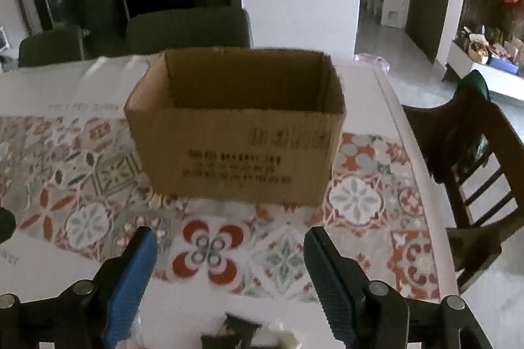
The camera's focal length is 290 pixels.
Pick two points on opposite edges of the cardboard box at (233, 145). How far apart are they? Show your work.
Physical size ≈ 20.1 cm
Opposite edges: (231, 199), (237, 49)
Apparent size = √((237 − 231)² + (199 − 49)²) = 150 px
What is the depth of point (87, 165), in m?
0.447
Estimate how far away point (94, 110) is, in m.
0.573
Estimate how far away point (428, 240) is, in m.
0.296
